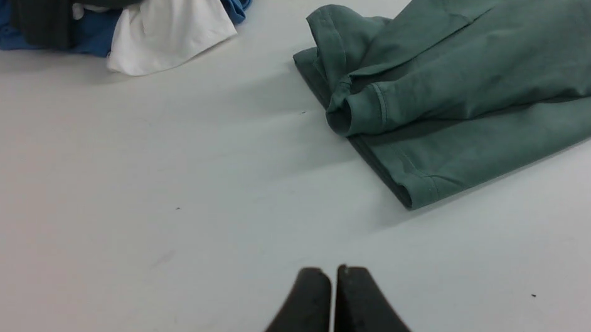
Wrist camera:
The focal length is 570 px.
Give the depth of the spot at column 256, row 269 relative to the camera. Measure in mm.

Approximately 408 millimetres.

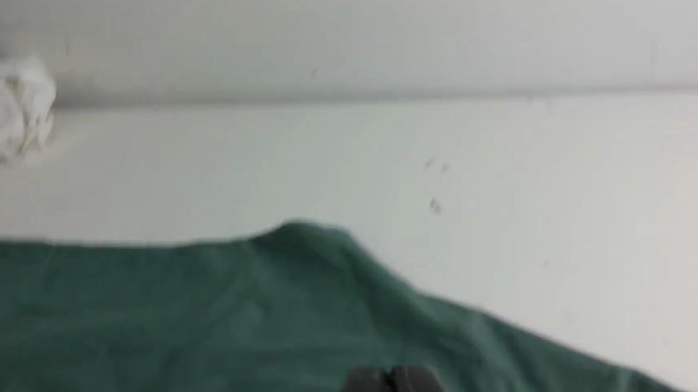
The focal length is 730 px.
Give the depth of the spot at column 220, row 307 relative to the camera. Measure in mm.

Approximately 547 millimetres.

